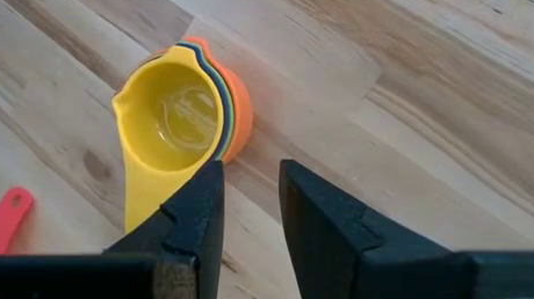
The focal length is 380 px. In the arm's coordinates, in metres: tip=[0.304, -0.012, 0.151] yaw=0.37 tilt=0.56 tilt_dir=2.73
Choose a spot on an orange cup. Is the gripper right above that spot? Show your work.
Orange cup: at (236, 122)
Where the gripper would land: (331, 144)
Gap right in the image ≈ -0.049 m
Gap up in the image ≈ 0.016 m
Image right, in the arm's axes = (cos(yaw), sin(yaw)) = (cos(0.37), sin(0.37)) = (0.932, 0.362)
Image up, in the arm's axes = (-sin(yaw), cos(yaw)) = (-0.362, 0.932)
Move = gap right × image right + gap up × image up = -0.049 × (0.932, 0.362) + 0.016 × (-0.362, 0.932) = (-0.051, -0.003) m
Goal = tip + move = (0.304, -0.012) + (-0.051, -0.003) = (0.253, -0.015) m
Length of the move = √((-0.051)² + (-0.003)²) = 0.051 m
Lined up (within 0.02 m)? 0.051 ≥ 0.02, so no
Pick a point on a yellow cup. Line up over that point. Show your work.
Yellow cup: at (170, 122)
Where the gripper would land: (331, 144)
Gap right in the image ≈ -0.110 m
Gap up in the image ≈ 0.015 m
Image right, in the arm's axes = (cos(yaw), sin(yaw)) = (cos(0.37), sin(0.37)) = (0.932, 0.362)
Image up, in the arm's axes = (-sin(yaw), cos(yaw)) = (-0.362, 0.932)
Move = gap right × image right + gap up × image up = -0.110 × (0.932, 0.362) + 0.015 × (-0.362, 0.932) = (-0.108, -0.026) m
Goal = tip + move = (0.304, -0.012) + (-0.108, -0.026) = (0.196, -0.038) m
Length of the move = √((-0.108)² + (-0.026)²) = 0.111 m
Already lined up (within 0.02 m)? 0.111 ≥ 0.02, so no
